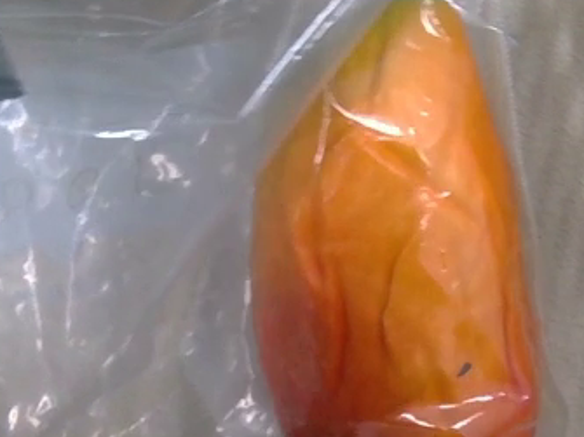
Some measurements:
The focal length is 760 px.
Query: Check whether the distance from the camera to the spot at (x=194, y=232) is below 30 cm. Format: JSON
Result: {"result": true}
Query: For the log: distance between the spot at (x=194, y=232) and the spot at (x=60, y=430) in cm? Format: JSON
Result: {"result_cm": 6}
Query: How far is the spot at (x=149, y=168) from me, looking through this camera in cm? Format: JSON
Result: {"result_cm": 18}
Query: How far into the scene is the spot at (x=319, y=124), counting from the camera in cm? Format: JSON
Result: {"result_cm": 13}
